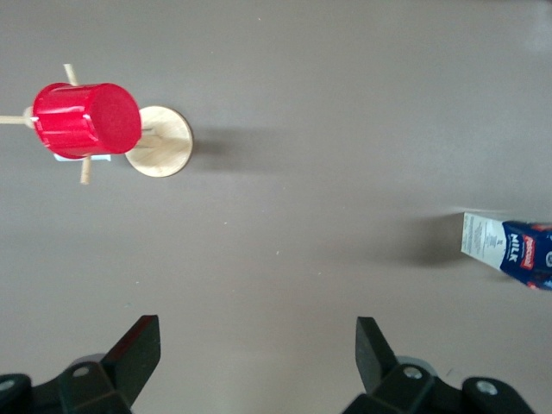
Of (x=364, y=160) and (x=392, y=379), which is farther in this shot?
(x=364, y=160)

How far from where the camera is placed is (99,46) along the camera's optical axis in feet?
1.915

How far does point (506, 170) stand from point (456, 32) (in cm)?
24.8

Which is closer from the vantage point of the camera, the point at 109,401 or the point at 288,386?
the point at 109,401

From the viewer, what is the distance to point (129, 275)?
63.6cm

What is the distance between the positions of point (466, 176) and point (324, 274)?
30.2 centimetres

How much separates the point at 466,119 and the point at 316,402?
23.18 inches

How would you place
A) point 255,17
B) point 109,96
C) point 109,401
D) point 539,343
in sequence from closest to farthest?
point 109,401
point 109,96
point 255,17
point 539,343

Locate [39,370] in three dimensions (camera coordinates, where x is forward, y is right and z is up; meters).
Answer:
(0.671, -0.485, -0.324)

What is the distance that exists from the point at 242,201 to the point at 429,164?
1.098ft

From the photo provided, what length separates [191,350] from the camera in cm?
64.8

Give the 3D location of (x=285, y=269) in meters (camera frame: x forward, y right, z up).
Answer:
(0.616, 0.013, -0.108)

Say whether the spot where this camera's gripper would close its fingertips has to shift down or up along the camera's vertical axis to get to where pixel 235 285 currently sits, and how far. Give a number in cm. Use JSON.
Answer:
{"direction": "down", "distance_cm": 7.9}

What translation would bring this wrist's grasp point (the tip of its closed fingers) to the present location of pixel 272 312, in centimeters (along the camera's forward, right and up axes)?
(46.4, -0.1, -13.0)

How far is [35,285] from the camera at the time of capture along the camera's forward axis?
2.127ft

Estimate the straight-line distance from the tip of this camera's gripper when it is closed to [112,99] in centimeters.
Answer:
26.4

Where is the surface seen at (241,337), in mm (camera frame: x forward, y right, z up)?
(638, -70, -243)

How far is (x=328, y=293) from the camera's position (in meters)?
0.618

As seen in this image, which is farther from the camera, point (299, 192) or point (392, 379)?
point (299, 192)

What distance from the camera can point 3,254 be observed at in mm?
644

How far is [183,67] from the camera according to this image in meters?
0.581

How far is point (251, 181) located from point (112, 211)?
0.268 m

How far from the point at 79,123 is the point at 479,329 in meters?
0.698

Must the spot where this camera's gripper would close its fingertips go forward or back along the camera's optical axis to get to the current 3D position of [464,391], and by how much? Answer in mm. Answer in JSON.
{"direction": "back", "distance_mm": 69}

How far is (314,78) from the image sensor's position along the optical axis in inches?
22.49

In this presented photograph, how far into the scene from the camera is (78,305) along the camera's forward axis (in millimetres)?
649

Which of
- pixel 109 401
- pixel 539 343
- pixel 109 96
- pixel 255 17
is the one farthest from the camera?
pixel 539 343
